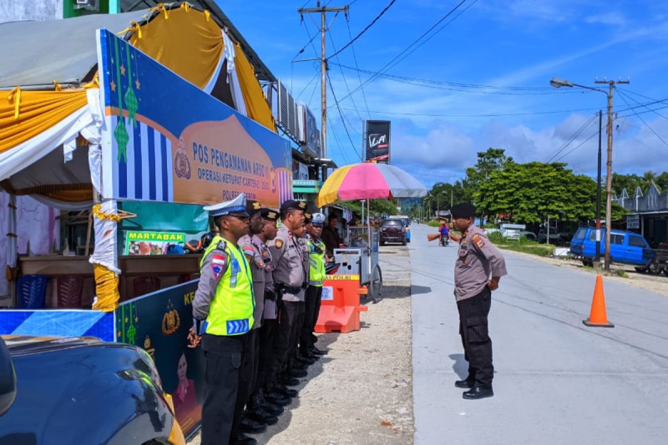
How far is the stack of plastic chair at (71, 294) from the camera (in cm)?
518.4
